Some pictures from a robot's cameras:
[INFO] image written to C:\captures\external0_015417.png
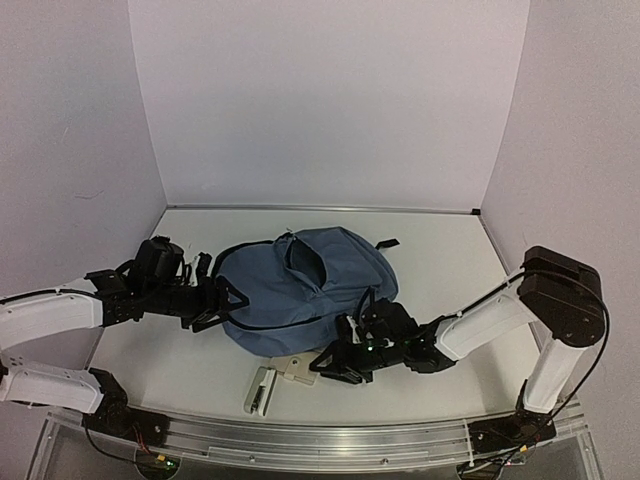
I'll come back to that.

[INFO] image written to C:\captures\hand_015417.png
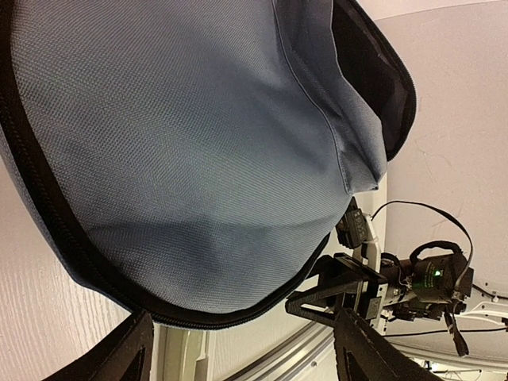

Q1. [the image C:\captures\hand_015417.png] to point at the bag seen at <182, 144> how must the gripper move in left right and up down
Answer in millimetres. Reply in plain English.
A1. Translate 28 millimetres left and 54 millimetres up.

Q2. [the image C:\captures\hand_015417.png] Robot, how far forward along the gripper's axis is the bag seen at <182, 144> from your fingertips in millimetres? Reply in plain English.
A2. It's 49 millimetres.

